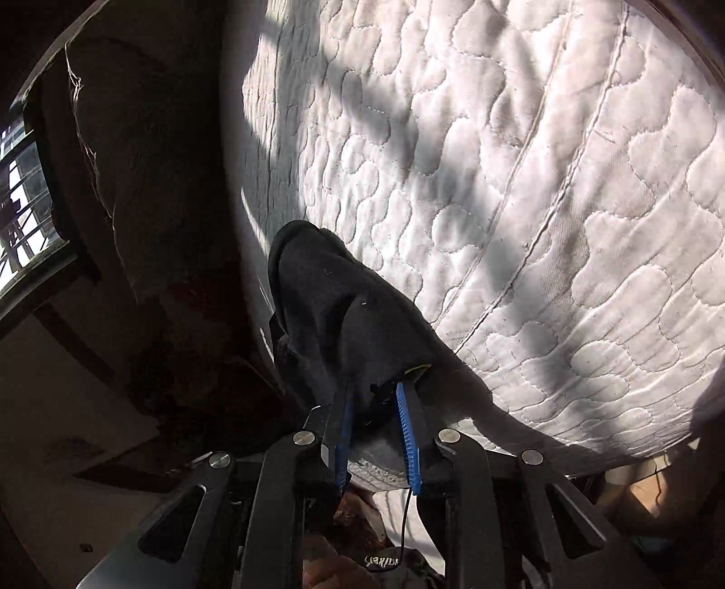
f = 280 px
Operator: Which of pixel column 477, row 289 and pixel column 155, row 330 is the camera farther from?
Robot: Pixel column 155, row 330 is more distant.
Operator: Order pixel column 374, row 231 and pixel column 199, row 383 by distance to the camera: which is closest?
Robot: Pixel column 374, row 231 is closer to the camera.
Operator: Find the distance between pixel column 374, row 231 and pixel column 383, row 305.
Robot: Around 35 mm.
